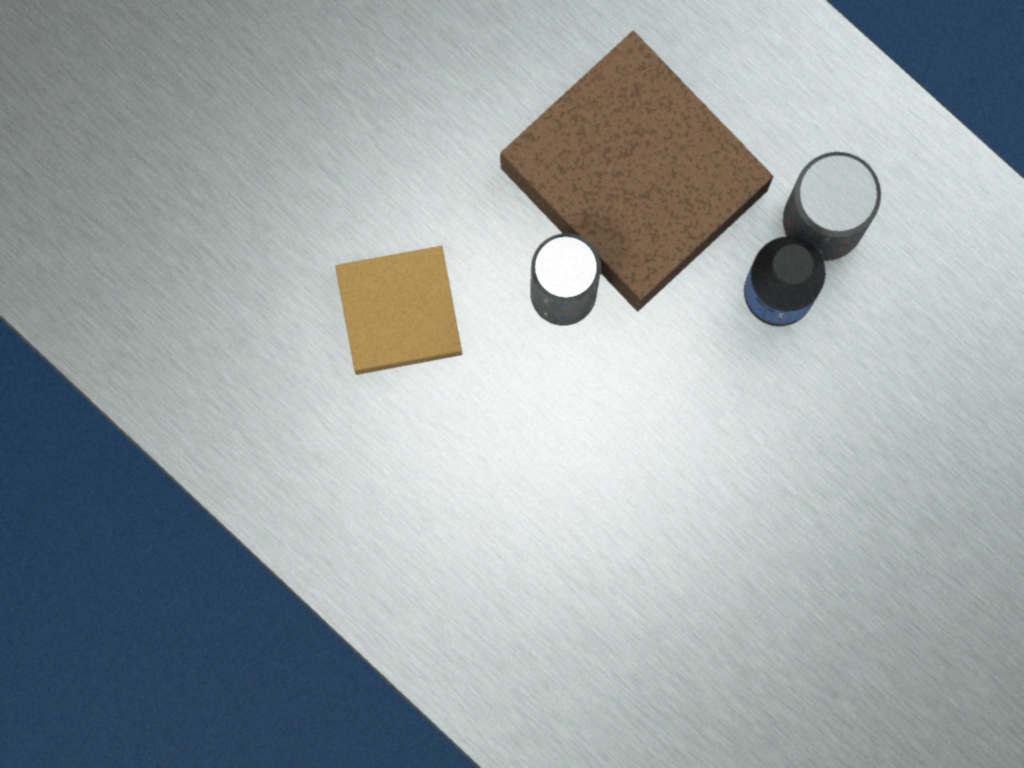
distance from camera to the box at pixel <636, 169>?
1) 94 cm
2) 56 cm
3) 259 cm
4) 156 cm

3

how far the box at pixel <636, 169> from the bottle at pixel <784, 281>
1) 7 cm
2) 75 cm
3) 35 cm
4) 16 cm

4

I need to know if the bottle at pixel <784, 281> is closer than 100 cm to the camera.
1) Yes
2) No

2

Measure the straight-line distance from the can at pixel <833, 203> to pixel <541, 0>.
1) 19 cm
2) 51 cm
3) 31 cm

3

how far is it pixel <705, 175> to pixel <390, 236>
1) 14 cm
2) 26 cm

2

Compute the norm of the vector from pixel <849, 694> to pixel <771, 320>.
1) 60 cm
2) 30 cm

2

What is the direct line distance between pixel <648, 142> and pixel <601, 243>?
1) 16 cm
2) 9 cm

2

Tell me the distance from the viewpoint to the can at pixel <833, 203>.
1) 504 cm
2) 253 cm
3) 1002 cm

2

